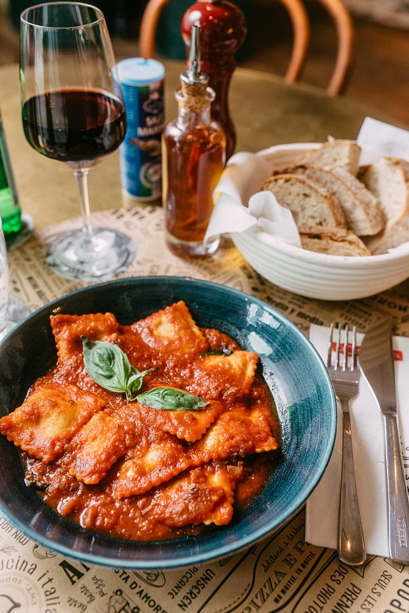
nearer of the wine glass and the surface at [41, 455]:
The surface at [41, 455]
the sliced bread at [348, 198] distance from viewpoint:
68.7 centimeters
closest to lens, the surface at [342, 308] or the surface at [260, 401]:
The surface at [260, 401]
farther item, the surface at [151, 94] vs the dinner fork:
The surface at [151, 94]
